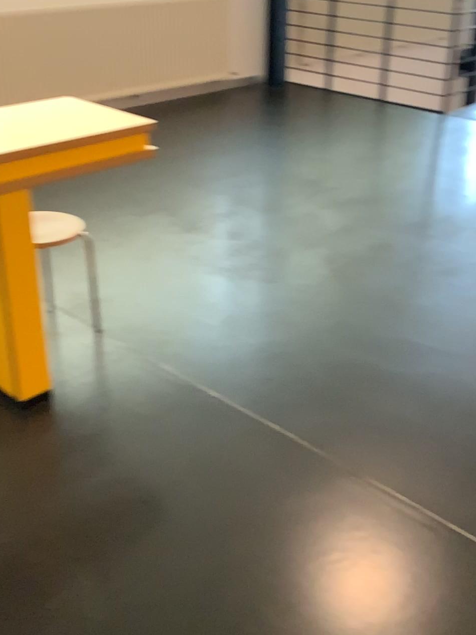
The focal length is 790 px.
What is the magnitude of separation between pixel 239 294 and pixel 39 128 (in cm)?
127

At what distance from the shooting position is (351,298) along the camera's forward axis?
3514 mm

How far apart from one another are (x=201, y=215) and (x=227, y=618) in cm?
276

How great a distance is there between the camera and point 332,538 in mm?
2198

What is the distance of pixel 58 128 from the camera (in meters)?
2.58

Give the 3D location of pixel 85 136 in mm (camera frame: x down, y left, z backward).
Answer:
(-579, 490, -2538)

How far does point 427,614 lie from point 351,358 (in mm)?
1227

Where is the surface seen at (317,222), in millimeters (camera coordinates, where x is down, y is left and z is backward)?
(-520, -440, -4337)

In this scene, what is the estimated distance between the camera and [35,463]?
2.48m

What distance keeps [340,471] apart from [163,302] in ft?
4.28

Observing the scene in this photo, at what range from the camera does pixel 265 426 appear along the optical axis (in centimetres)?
266

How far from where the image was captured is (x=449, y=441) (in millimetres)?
2597

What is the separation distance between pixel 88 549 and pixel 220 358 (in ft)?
3.44

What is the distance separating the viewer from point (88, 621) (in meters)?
1.96

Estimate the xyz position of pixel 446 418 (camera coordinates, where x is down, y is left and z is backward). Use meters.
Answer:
(0.35, -0.71, -2.71)

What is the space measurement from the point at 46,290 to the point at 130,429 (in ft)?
3.86

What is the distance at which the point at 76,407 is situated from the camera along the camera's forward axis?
109 inches

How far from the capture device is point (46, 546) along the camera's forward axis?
2173 millimetres
